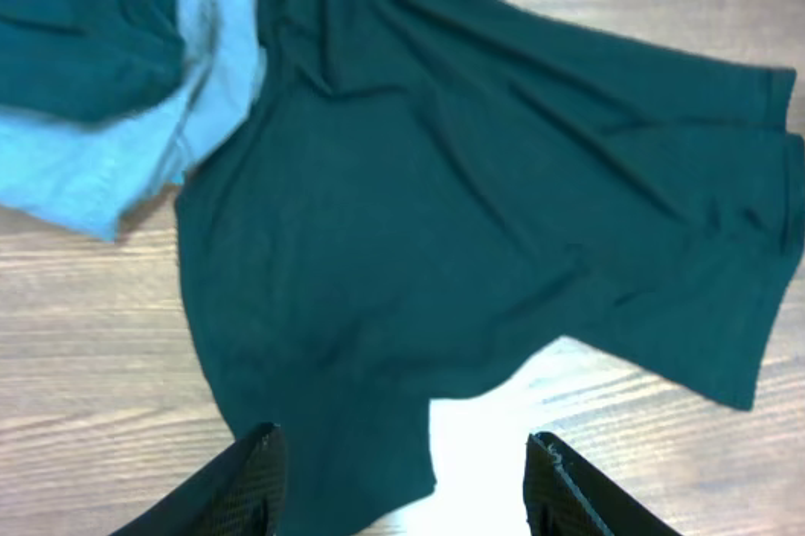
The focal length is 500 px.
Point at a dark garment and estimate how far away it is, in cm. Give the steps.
Position in the image: (503, 180)
Endpoints: (182, 274), (792, 274)
Size in the image = 792 - 182 = 610 px
Physical size ≈ 58.7 cm
Depth = focal length × physical size / size in the image = 500 × 58.7 / 610 = 48.1 cm
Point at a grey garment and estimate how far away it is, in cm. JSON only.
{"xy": [69, 172], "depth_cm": 36.3}
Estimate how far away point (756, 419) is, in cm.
47.6
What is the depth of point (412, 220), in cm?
47.0
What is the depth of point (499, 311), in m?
0.468
